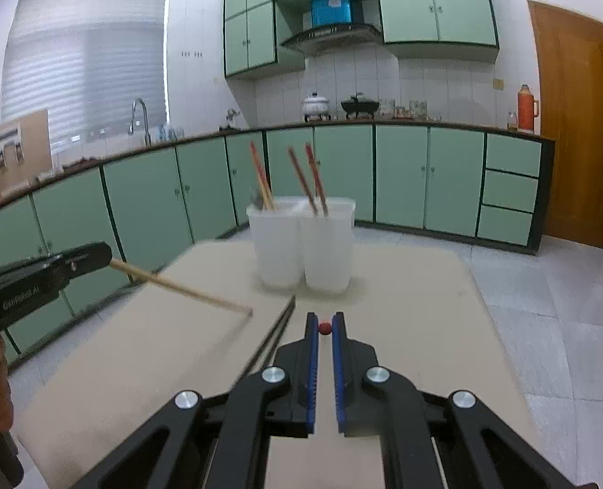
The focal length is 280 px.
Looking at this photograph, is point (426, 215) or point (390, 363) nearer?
point (390, 363)

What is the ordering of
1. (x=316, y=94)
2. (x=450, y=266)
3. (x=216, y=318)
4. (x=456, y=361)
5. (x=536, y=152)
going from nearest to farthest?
(x=456, y=361) < (x=216, y=318) < (x=450, y=266) < (x=536, y=152) < (x=316, y=94)

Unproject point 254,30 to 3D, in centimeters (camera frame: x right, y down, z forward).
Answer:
(-45.7, -188.8, 189.0)

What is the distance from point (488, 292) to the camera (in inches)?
44.10

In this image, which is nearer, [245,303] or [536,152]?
[245,303]

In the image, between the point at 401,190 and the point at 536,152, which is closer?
the point at 536,152

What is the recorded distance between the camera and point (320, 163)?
2007 millimetres

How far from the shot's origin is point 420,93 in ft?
6.00

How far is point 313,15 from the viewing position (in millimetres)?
1722

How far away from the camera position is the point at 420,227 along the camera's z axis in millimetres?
1768

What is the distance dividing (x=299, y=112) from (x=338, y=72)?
1.834 ft

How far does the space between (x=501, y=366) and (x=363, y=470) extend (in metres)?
0.19

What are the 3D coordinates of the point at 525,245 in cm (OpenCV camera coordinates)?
(143.0, -0.9, 136.6)

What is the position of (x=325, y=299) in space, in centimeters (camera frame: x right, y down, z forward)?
(3.3, 7.8, 39.0)

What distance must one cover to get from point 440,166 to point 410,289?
1453mm

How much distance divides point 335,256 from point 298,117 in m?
2.46

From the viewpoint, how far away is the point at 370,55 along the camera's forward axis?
1909 millimetres

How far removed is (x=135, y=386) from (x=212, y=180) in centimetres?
171.5

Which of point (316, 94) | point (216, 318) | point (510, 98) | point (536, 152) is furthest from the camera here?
point (316, 94)

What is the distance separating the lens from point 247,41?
197.7cm

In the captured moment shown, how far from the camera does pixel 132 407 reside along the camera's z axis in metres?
0.22

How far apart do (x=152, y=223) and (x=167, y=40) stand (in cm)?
160.0

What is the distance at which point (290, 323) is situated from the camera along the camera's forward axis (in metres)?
0.35
